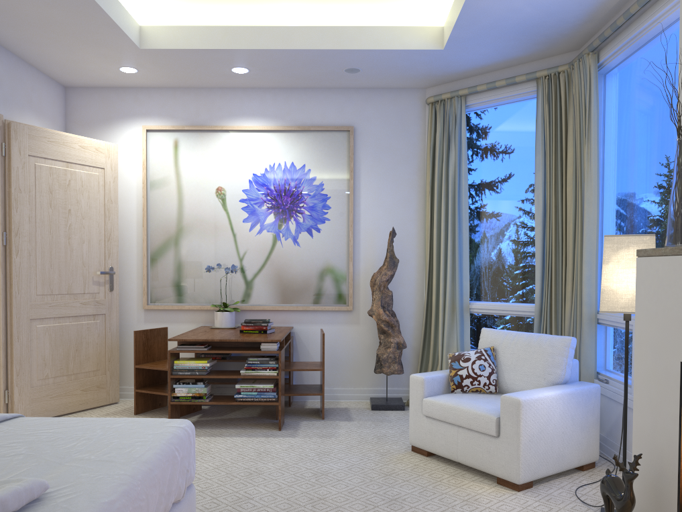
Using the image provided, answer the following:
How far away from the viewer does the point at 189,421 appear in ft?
7.05

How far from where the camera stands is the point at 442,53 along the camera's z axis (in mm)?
4033

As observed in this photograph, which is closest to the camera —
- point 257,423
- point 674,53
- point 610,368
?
point 674,53

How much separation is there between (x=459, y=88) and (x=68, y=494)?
3997 mm

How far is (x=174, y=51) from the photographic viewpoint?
13.2ft

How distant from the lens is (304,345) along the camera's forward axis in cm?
476

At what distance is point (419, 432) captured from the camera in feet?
10.9

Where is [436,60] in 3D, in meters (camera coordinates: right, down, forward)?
(0.65, -1.34, 4.16)

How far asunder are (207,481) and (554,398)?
5.82 feet

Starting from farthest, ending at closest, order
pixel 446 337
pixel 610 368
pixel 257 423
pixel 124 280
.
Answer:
1. pixel 124 280
2. pixel 446 337
3. pixel 257 423
4. pixel 610 368

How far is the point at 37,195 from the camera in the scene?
4082mm

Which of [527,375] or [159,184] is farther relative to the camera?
[159,184]

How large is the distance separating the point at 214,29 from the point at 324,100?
3.63 ft

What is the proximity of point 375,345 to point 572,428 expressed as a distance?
1.98 meters

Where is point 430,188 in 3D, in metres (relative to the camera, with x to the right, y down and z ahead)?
(0.70, -0.52, 4.65)

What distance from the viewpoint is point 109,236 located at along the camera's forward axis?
4568 mm

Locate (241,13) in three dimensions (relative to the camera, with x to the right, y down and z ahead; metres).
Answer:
(-0.66, -1.61, 4.04)

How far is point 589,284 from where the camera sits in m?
3.59

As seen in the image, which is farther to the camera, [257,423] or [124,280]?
[124,280]

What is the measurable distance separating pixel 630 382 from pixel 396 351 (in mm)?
1710

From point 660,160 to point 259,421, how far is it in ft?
9.60

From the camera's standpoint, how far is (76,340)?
4306 millimetres

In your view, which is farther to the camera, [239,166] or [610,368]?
[239,166]
